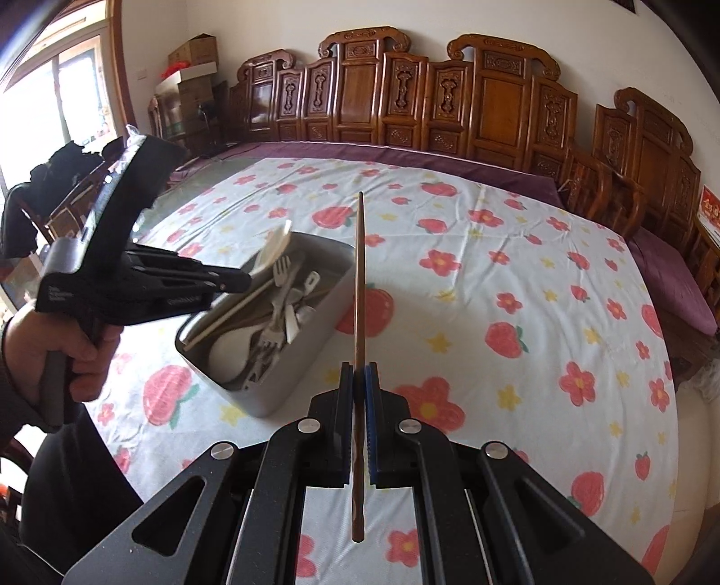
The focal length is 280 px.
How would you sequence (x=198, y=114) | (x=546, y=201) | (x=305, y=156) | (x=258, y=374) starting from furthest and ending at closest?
(x=198, y=114) → (x=305, y=156) → (x=546, y=201) → (x=258, y=374)

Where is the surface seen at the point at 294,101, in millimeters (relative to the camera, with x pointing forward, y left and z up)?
(1274, 376, 1187)

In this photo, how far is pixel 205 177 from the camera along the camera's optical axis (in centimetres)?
76.0

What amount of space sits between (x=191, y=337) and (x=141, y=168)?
19.6cm

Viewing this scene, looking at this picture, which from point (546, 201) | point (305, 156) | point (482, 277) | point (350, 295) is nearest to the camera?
point (350, 295)

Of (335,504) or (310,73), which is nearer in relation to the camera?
(335,504)

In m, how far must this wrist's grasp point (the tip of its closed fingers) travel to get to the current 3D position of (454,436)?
0.140

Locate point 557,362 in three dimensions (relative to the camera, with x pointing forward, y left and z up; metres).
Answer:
(0.248, -0.223, -0.066)

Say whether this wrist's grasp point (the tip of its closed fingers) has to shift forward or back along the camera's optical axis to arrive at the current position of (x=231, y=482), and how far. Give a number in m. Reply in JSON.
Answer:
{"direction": "back", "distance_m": 0.074}

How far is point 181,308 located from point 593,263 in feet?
1.907

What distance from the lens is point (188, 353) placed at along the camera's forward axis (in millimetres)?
244

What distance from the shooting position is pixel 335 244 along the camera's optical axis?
0.325m

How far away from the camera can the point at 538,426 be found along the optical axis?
0.204 meters

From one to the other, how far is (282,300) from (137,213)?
0.204 m

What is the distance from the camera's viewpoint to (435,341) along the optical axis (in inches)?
11.08

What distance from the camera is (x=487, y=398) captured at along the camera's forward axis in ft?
0.762

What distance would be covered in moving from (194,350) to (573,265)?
0.553m

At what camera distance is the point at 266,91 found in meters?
1.303

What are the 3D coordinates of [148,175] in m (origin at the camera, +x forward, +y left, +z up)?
(0.101, 0.108, 0.066)

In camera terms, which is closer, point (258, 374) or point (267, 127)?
point (258, 374)

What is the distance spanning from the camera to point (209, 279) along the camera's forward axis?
0.577 ft

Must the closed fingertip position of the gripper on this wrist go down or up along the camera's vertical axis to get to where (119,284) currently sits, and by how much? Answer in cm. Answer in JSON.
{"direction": "up", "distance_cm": 4.6}

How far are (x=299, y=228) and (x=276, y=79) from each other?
1531mm

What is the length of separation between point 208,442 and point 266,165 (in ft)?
2.532

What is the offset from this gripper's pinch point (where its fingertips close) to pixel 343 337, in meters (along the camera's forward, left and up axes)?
(0.163, 0.017, 0.001)

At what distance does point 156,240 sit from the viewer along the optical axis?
486mm
